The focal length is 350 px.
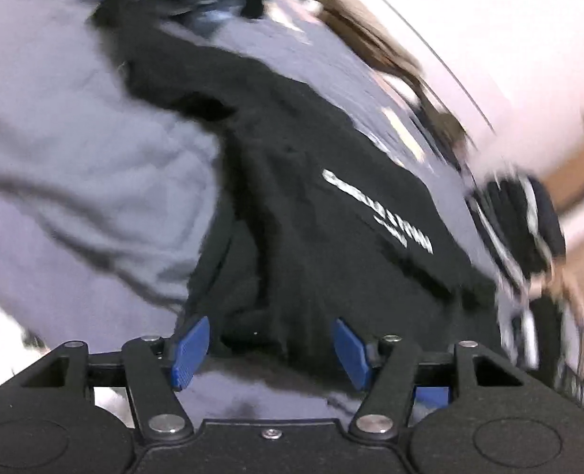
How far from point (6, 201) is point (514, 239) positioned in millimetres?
1190

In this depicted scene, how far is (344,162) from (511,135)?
2.07m

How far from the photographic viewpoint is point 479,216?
3.629 feet

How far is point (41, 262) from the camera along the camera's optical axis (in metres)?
0.15

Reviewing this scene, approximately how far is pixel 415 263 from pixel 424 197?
0.18m

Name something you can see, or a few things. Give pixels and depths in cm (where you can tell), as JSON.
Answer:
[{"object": "grey bed cover", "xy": [49, 161], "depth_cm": 16.5}, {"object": "black T-shirt", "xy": [309, 208]}]

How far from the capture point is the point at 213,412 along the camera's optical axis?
18.0 centimetres

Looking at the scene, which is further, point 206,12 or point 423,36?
point 423,36

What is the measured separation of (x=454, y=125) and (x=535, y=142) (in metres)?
0.95

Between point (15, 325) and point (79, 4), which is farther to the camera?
point (79, 4)

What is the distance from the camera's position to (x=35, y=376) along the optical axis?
6.7 cm

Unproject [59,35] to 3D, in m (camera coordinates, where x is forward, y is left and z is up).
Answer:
(0.212, 0.191, 0.170)

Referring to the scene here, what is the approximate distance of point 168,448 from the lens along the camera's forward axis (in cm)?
5.1

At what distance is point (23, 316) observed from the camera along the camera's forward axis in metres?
0.14

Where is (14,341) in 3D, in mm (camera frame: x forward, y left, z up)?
(129, 136, -53)

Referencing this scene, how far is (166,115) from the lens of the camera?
0.25 metres

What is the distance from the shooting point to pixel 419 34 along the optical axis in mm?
1605

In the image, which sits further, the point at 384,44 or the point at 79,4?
the point at 384,44
